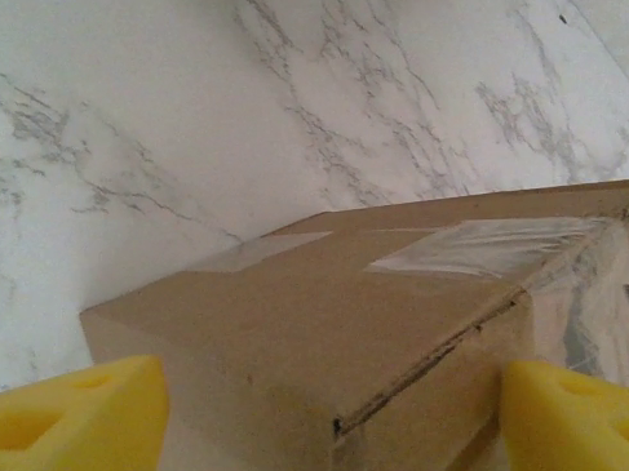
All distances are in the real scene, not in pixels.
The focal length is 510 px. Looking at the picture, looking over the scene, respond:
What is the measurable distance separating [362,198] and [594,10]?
0.358m

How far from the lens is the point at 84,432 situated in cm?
6.8

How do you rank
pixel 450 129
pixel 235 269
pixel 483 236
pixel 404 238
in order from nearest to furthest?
pixel 483 236, pixel 404 238, pixel 235 269, pixel 450 129

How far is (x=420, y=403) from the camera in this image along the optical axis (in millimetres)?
77

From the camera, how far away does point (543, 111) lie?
42.4 centimetres

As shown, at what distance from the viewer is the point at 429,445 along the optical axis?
0.079 m

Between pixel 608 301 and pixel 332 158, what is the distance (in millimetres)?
185

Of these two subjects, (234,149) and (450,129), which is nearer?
(234,149)

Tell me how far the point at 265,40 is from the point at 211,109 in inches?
2.00

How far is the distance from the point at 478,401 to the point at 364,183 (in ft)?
0.709

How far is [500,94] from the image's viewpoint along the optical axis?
1.265ft

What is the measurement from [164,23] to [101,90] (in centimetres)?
4.4

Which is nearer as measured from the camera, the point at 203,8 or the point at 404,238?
the point at 404,238

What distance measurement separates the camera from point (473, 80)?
0.365 meters

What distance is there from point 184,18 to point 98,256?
0.375 feet

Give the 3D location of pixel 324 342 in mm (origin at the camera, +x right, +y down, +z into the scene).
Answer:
(2, 20, 94)

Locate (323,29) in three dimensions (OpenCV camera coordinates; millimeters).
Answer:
(5, -116, 282)

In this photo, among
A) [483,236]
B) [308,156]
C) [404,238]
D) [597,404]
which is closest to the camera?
[597,404]

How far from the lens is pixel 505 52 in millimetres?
394

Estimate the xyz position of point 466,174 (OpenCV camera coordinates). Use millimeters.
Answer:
(108, -43, 355)

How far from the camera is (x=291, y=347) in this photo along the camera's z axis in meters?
0.096

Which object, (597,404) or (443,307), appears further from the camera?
(443,307)

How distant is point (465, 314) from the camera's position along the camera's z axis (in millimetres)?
89
